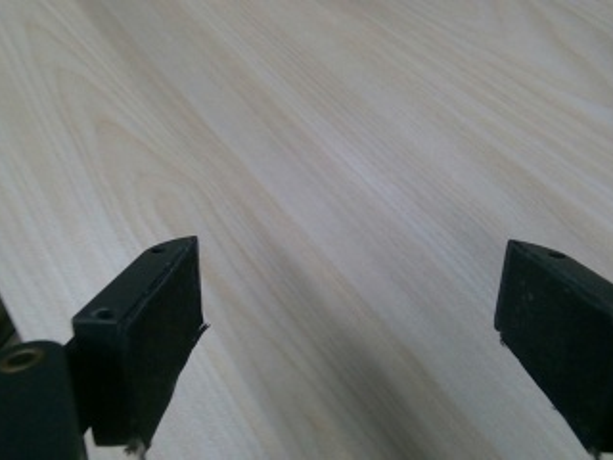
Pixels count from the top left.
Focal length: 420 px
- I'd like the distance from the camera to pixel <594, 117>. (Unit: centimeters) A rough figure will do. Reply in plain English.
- In this image, the depth of pixel <594, 117> is roughly 17 cm.
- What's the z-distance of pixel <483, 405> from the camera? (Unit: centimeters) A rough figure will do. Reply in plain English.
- From the lens, pixel <483, 405> is about 13 cm away.
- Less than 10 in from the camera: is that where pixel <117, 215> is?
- yes
